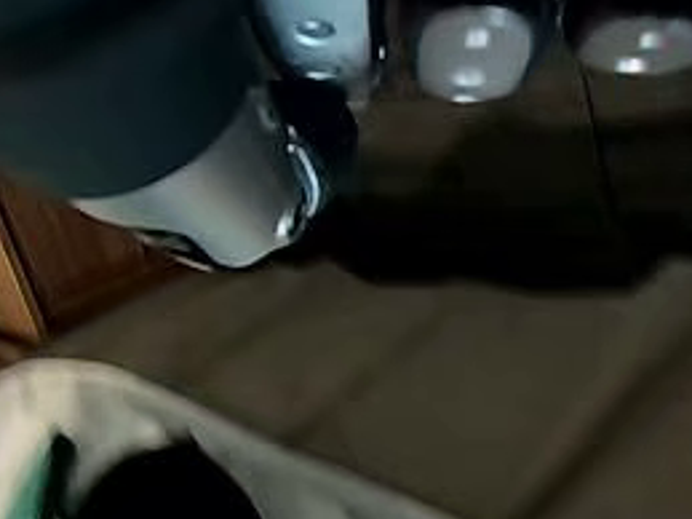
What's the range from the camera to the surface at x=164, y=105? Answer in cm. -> 7.7
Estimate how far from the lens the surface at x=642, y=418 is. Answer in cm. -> 30.2
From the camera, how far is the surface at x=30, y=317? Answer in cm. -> 92.0
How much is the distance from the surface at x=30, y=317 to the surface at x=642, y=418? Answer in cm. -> 76.7
